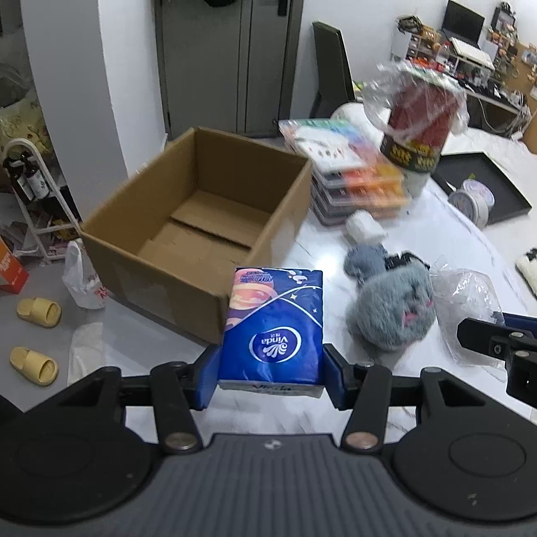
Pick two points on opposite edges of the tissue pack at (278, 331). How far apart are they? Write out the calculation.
Physical span ≈ 4.9 cm
Edges: (224, 328), (322, 334)
Span in pixels = √((322 - 224)² + (334 - 328)²) = 98 px
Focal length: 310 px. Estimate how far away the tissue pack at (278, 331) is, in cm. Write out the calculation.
Distance = focal length · physical span / span in pixels = 310 · 4.9 / 98 = 15.5 cm
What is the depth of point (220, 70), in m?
1.485
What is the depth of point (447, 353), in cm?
29.8
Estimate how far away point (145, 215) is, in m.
0.320
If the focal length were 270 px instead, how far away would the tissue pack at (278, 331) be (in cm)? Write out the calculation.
Distance = focal length · physical span / span in pixels = 270 · 4.9 / 98 = 13.5 cm
